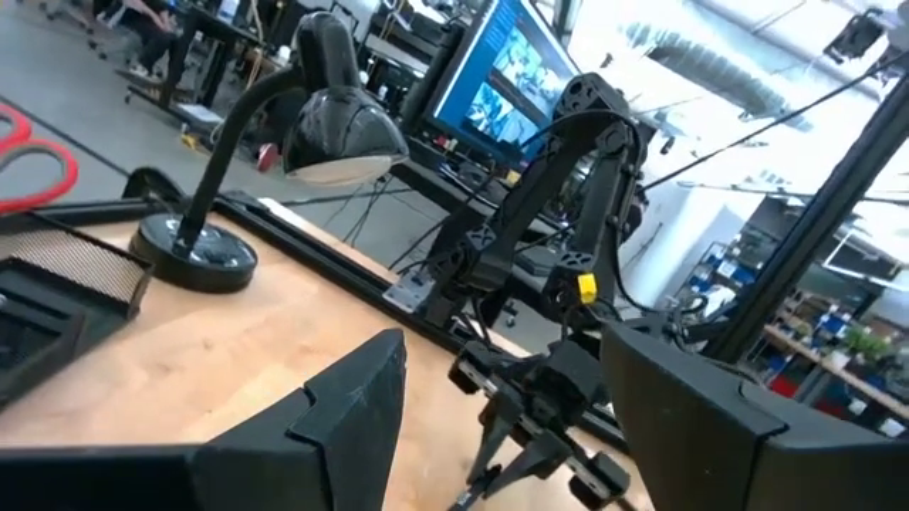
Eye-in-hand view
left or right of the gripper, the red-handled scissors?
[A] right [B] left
[B] left
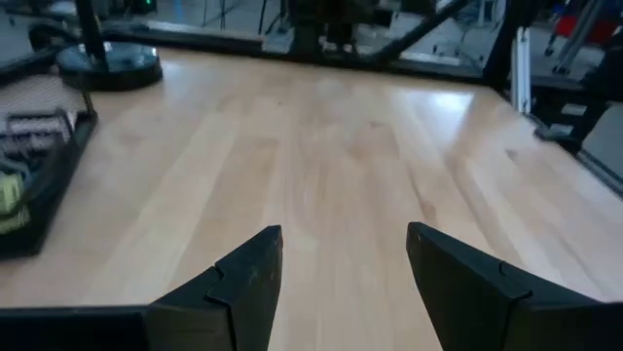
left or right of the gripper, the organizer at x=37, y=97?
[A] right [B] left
[B] left
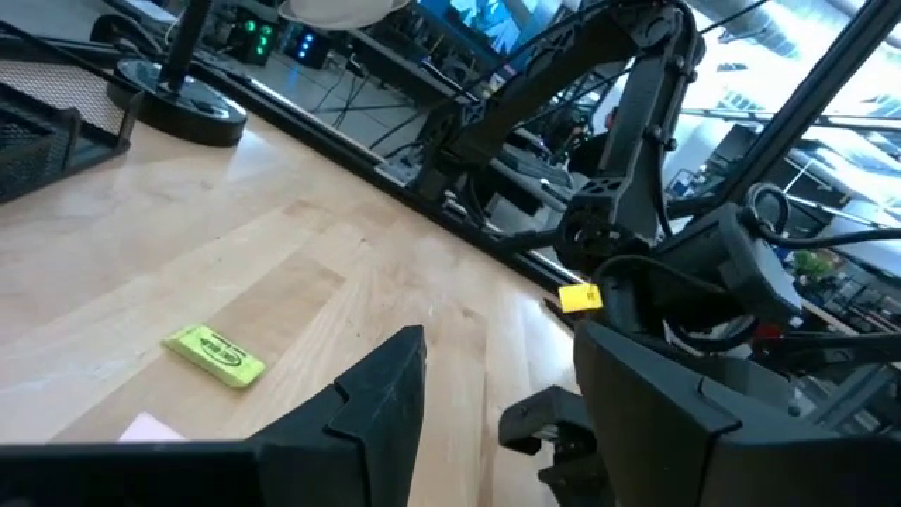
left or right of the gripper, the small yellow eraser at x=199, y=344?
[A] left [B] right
[A] left
